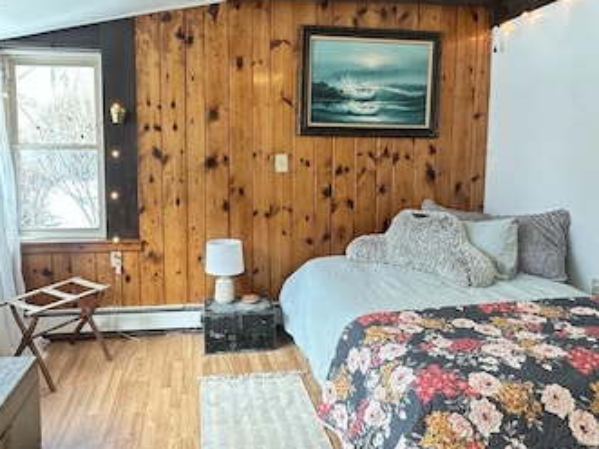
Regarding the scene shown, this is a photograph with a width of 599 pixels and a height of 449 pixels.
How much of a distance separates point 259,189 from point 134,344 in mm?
1401

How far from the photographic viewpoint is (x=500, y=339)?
6.55 ft

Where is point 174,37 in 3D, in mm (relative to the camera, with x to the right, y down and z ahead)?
(-886, -1313, 3272)

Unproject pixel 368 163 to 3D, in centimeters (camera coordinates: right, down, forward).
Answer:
(49, -46, 369)

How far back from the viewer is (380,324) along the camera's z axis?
2148 millimetres

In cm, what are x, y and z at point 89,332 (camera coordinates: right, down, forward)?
(-152, 77, 341)

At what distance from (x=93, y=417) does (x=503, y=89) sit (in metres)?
3.43

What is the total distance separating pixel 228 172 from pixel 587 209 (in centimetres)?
224

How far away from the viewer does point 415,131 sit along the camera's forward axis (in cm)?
372

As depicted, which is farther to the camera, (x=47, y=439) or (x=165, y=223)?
(x=165, y=223)

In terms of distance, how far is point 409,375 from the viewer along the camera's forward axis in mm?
1743

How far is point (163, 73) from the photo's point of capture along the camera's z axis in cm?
330

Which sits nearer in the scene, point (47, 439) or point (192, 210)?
point (47, 439)

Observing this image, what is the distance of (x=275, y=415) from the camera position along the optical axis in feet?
8.21

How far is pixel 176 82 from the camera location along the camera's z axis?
3.32 m

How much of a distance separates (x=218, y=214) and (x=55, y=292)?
1201 mm

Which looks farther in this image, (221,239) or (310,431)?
(221,239)

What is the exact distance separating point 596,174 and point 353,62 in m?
1.68

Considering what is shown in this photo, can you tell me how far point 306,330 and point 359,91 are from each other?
5.87ft

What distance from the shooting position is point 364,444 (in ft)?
6.01

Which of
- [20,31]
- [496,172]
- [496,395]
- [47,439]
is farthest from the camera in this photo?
[496,172]

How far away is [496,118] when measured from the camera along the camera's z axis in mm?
3772

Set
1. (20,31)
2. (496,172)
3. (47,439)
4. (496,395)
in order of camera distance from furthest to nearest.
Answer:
(496,172) → (20,31) → (47,439) → (496,395)
